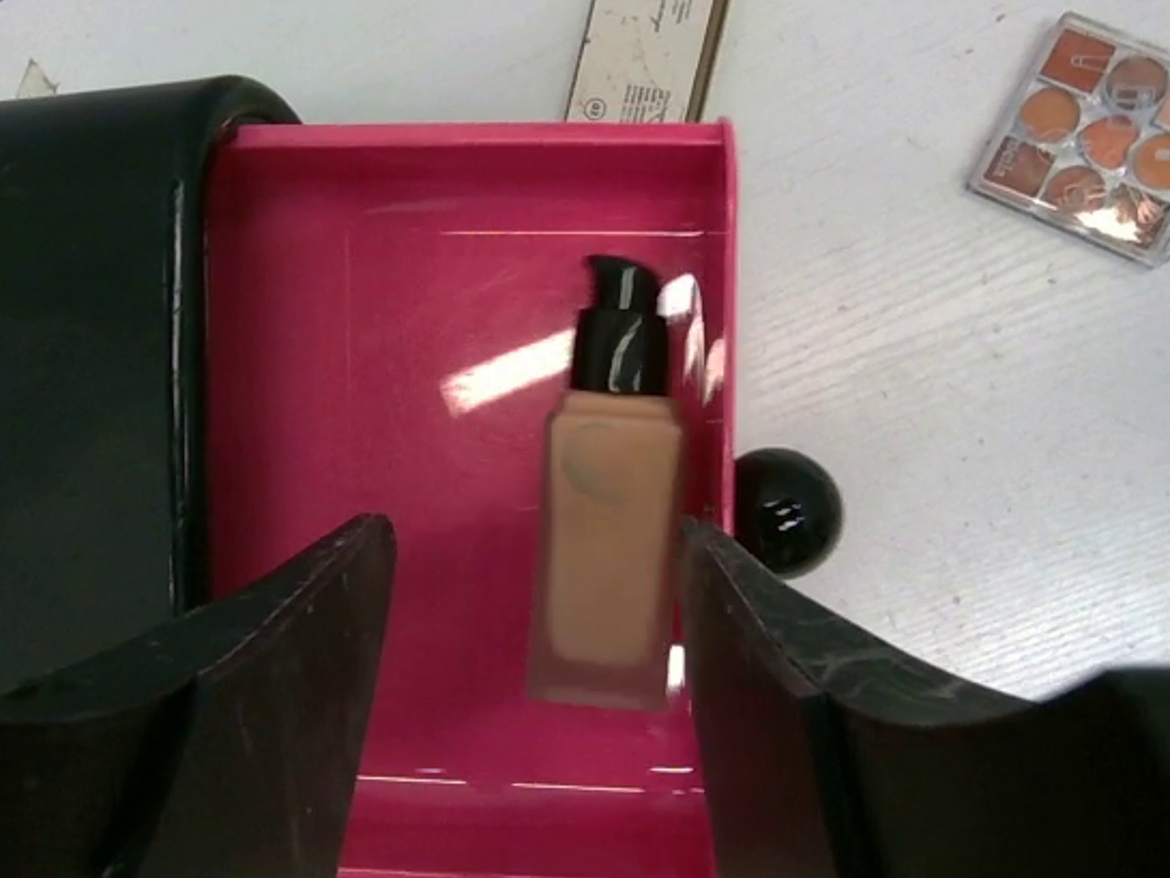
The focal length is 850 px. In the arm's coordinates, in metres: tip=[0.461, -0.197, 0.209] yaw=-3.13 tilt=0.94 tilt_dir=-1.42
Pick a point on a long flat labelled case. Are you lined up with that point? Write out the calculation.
Long flat labelled case: pixel (657, 16)
Spot straight below the gripper: (565, 527)
Error right in the picture ~ 0.008 m
Error up in the picture ~ 0.186 m
Picture right, in the arm's axes = (cos(yaw), sin(yaw)) = (cos(-3.13), sin(-3.13)) = (-1.000, -0.012)
Picture up, in the arm's axes = (-sin(yaw), cos(yaw)) = (0.012, -1.000)
Move = error right * picture right + error up * picture up = 0.008 * (-1.000, -0.012) + 0.186 * (0.012, -1.000) = (-0.006, -0.186) m
New position = tip + move = (0.461, -0.197) + (-0.006, -0.186) = (0.455, -0.383) m
Distance to move = sqrt((-0.006)**2 + (-0.186)**2) = 0.186 m
Lined up (within 0.02 m)? 0.186 >= 0.02, so no
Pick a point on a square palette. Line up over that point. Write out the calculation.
Square palette: pixel (1115, 134)
Spot straight below the gripper: (565, 527)
Error right in the picture ~ 0.167 m
Error up in the picture ~ 0.130 m
Picture right, in the arm's axes = (cos(yaw), sin(yaw)) = (cos(-3.13), sin(-3.13)) = (-1.000, -0.012)
Picture up, in the arm's axes = (-sin(yaw), cos(yaw)) = (0.012, -1.000)
Move = error right * picture right + error up * picture up = 0.167 * (-1.000, -0.012) + 0.130 * (0.012, -1.000) = (-0.165, -0.132) m
New position = tip + move = (0.461, -0.197) + (-0.165, -0.132) = (0.296, -0.329) m
Distance to move = sqrt((-0.165)**2 + (-0.132)**2) = 0.211 m
Lined up before moving (within 0.02 m)? 0.211 >= 0.02, so no
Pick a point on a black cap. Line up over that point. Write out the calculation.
Black cap: pixel (623, 350)
Spot straight below the gripper: (565, 527)
Error right in the picture ~ 0.011 m
Error up in the picture ~ 0.038 m
Picture right, in the arm's axes = (cos(yaw), sin(yaw)) = (cos(-3.13), sin(-3.13)) = (-1.000, -0.012)
Picture up, in the arm's axes = (-sin(yaw), cos(yaw)) = (0.012, -1.000)
Move = error right * picture right + error up * picture up = 0.011 * (-1.000, -0.012) + 0.038 * (0.012, -1.000) = (-0.011, -0.038) m
New position = tip + move = (0.461, -0.197) + (-0.011, -0.038) = (0.450, -0.235) m
Distance to move = sqrt((-0.011)**2 + (-0.038)**2) = 0.040 m
Lined up before moving (within 0.02 m)? 0.040 >= 0.02, so no
